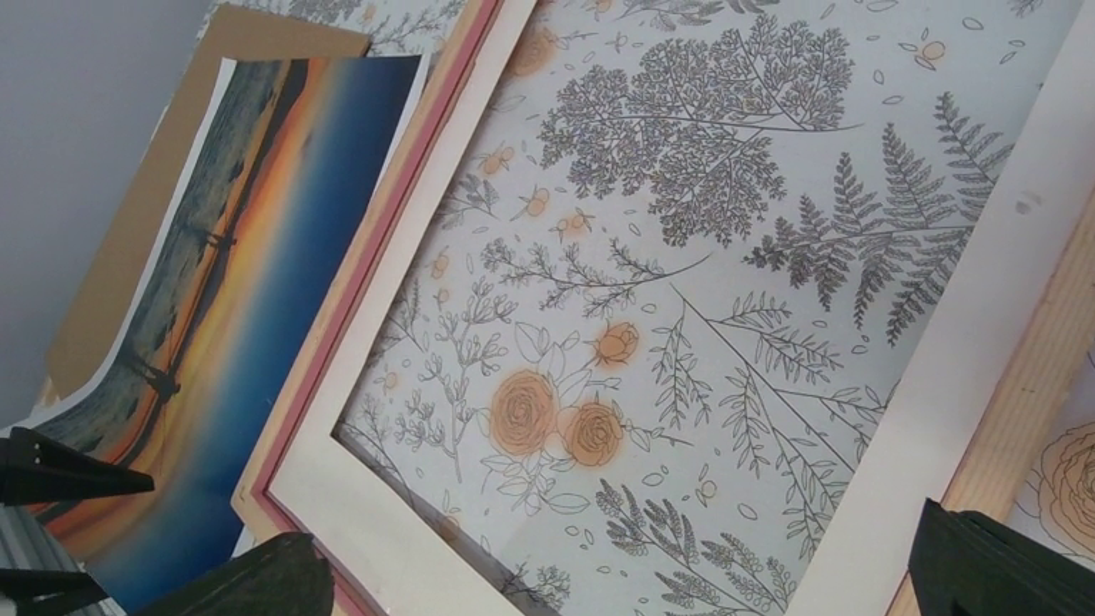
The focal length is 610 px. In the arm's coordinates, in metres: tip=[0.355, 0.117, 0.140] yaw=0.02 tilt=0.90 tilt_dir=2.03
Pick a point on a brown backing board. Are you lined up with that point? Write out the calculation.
Brown backing board: at (1010, 441)
Going straight down, the gripper lands at: (813, 567)
Offset right in the image ≈ 0.062 m
Offset up in the image ≈ 0.032 m
Image right, in the arm's axes = (cos(yaw), sin(yaw)) = (cos(0.02), sin(0.02)) = (1.000, 0.020)
Image up, in the arm's axes = (-sin(yaw), cos(yaw)) = (-0.020, 1.000)
Move = offset right · image right + offset up · image up = 0.062 · (1.000, 0.020) + 0.032 · (-0.020, 1.000) = (0.061, 0.033) m
New position = tip + move = (0.355, 0.117) + (0.061, 0.033) = (0.416, 0.150) m
Distance to move = √(0.061² + 0.033²) = 0.069 m
Lined up (within 0.02 m)? 0.069 ≥ 0.02, so no
